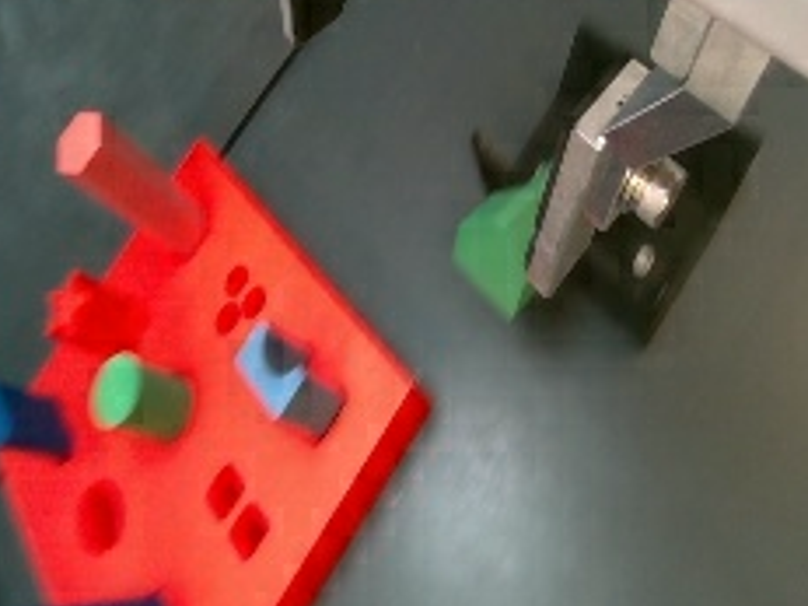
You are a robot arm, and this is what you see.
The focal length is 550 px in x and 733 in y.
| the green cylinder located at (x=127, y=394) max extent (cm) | 6 |
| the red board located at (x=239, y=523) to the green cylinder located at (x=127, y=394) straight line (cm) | 9 |
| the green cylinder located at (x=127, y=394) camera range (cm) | 31 |
